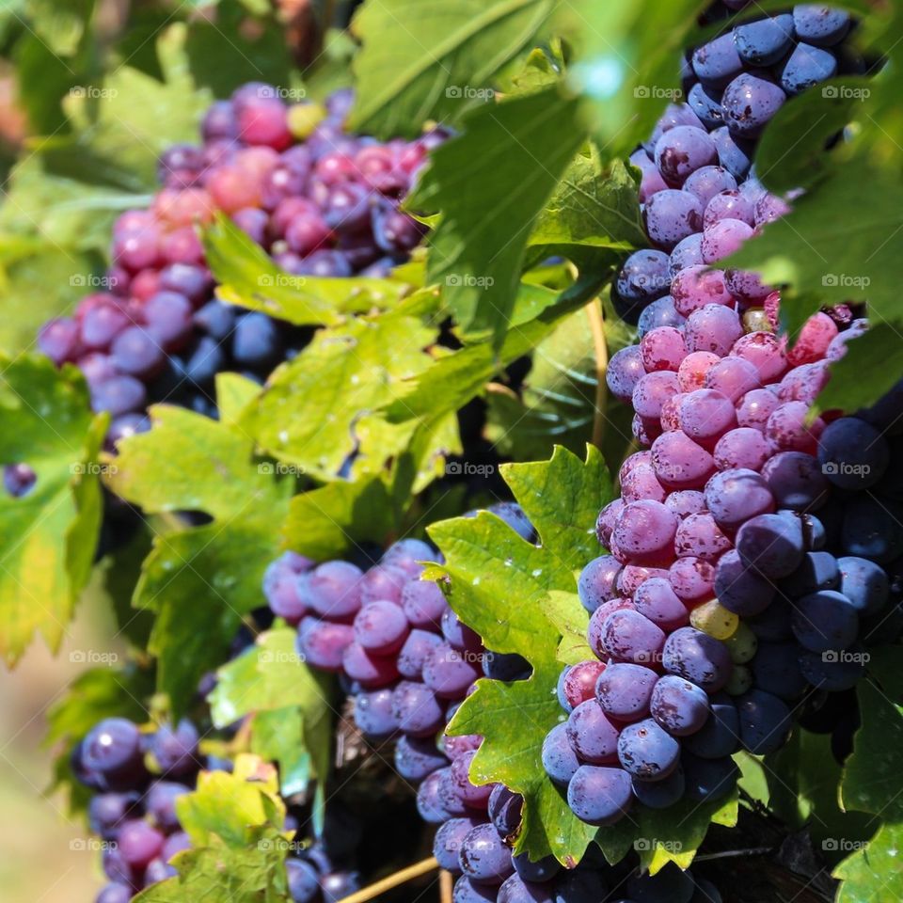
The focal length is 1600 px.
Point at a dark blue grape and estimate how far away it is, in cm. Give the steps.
Location: (764, 39)
Endpoints: (737, 53), (792, 25)
Span in pixels = sqrt((792 - 737)**2 + (53 - 25)**2) = 62 px
Actual span ~ 1.5 cm
Depth = focal length * actual span / span in pixels = 1600 * 1.5 / 62 = 38.7 cm
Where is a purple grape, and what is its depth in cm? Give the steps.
Location: (697, 658)
Endpoints: (666, 640), (728, 677)
Span in pixels = sqrt((728 - 666)**2 + (677 - 640)**2) = 72 px
Actual span ~ 1.7 cm
Depth = focal length * actual span / span in pixels = 1600 * 1.7 / 72 = 37.8 cm
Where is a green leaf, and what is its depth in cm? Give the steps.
Location: (525, 631)
Endpoints: (519, 848), (528, 465)
Span in pixels = sqrt((528 - 519)**2 + (848 - 465)**2) = 383 px
Actual span ~ 10.0 cm
Depth = focal length * actual span / span in pixels = 1600 * 10.0 / 383 = 41.8 cm
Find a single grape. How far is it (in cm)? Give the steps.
Location: (599, 794)
Endpoints: (567, 791), (630, 797)
Span in pixels = sqrt((630 - 567)**2 + (797 - 791)**2) = 63 px
Actual span ~ 1.5 cm
Depth = focal length * actual span / span in pixels = 1600 * 1.5 / 63 = 38.1 cm
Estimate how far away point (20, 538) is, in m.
0.599
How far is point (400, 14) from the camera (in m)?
0.349
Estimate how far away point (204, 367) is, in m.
0.591
